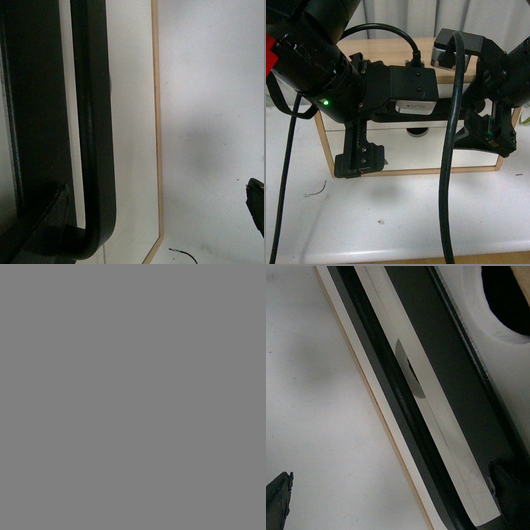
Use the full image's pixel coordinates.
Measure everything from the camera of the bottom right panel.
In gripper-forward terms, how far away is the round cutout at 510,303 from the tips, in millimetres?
10 mm
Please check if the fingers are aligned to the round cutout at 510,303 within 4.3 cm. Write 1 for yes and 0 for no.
0
